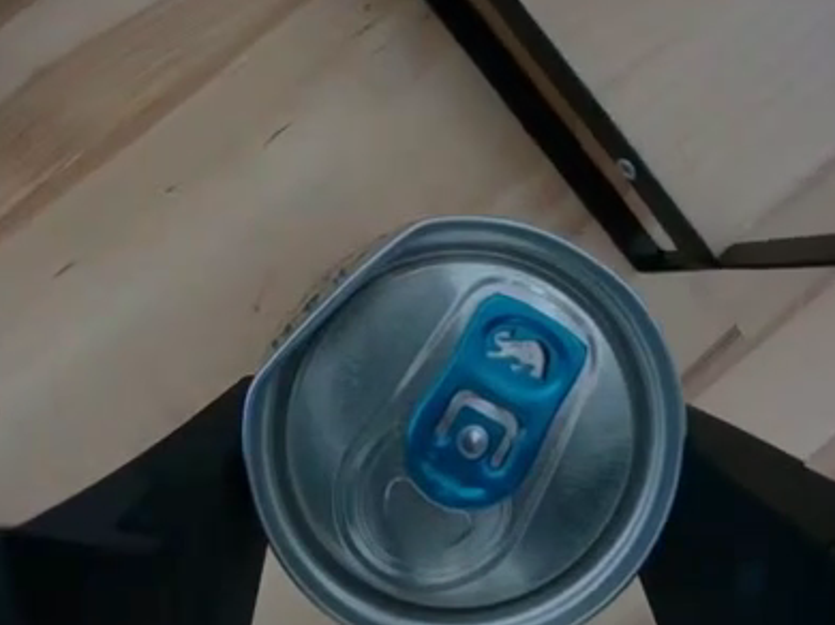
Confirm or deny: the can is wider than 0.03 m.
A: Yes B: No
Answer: A
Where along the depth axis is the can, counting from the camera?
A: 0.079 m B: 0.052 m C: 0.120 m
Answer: A
